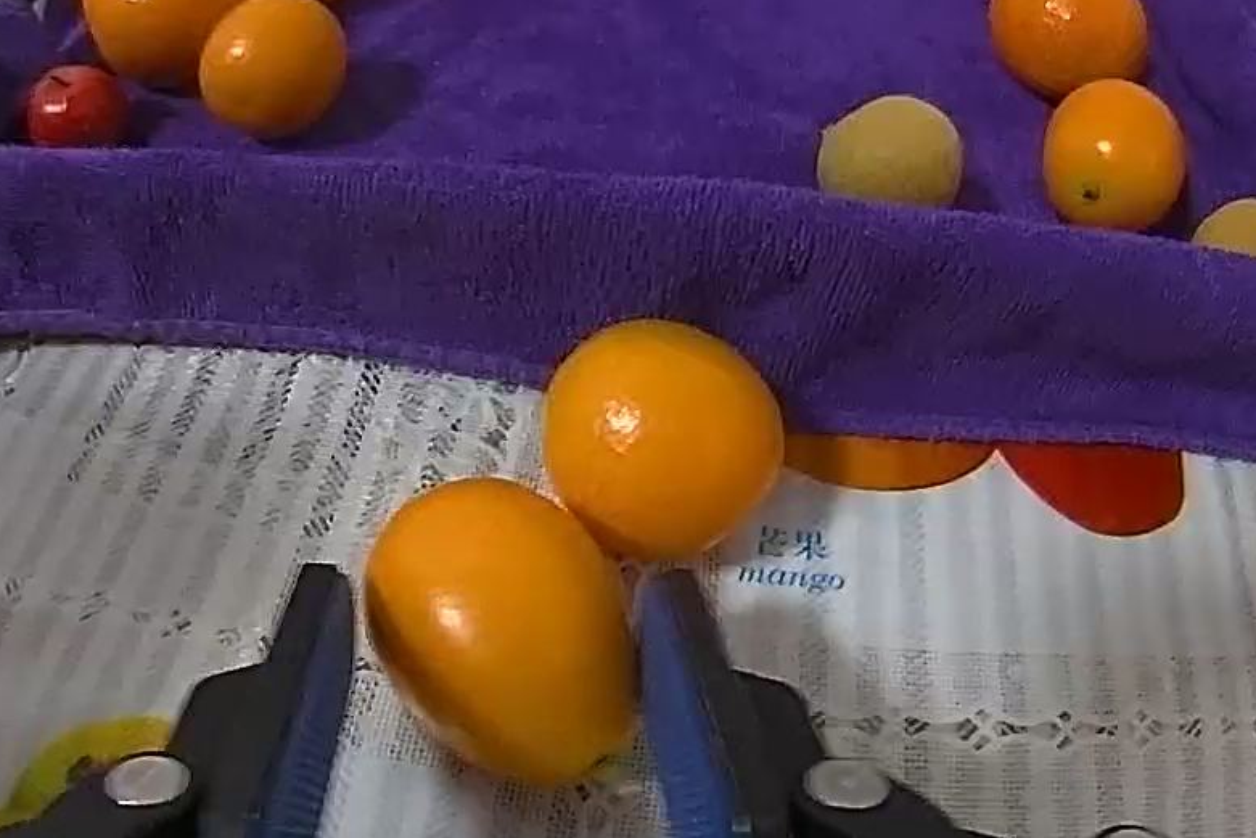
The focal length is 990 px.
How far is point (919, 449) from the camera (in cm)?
15.6
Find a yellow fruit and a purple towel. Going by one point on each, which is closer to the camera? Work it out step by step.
Yellow fruit: at (491, 602), depth ≈ 11.2 cm
Purple towel: at (616, 21), depth ≈ 24.0 cm
Comparison: 11.2 < 24.0
Closer to the camera: yellow fruit
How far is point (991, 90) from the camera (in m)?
0.214
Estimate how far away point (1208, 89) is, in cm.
18.8
